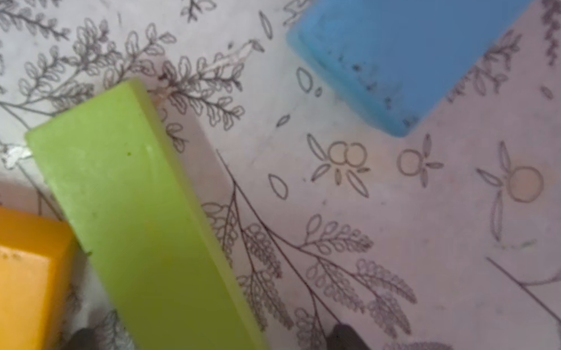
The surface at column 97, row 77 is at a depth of 7.8 centimetres.
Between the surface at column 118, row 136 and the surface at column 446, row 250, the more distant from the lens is the surface at column 446, row 250.
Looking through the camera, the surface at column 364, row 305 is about 10.5 centimetres away.
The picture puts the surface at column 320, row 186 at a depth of 9.4 centimetres.
